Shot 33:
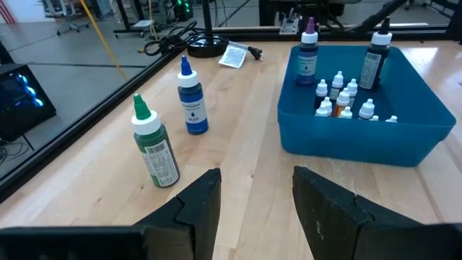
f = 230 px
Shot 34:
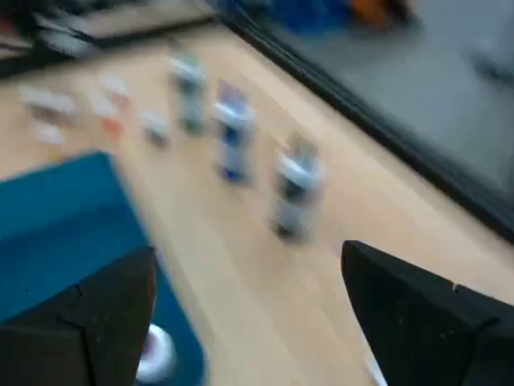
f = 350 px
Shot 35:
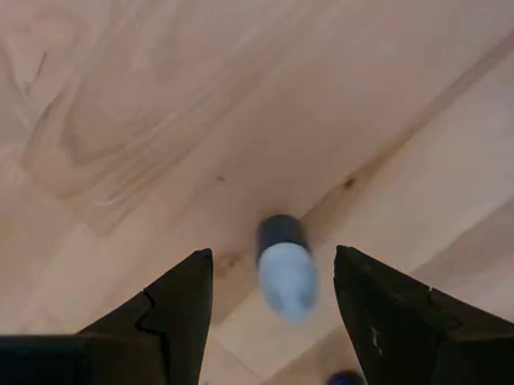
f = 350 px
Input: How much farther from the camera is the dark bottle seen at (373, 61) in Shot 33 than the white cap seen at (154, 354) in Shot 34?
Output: 14.0 cm
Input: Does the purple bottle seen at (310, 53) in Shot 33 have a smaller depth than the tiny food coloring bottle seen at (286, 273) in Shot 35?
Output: no
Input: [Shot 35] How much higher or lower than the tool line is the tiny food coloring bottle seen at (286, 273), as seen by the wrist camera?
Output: 0.8 cm down
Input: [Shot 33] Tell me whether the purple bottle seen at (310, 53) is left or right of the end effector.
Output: right
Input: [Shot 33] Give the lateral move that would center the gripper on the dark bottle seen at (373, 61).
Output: 24.0 cm right
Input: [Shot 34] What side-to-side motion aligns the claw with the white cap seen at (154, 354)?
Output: 6.1 cm left
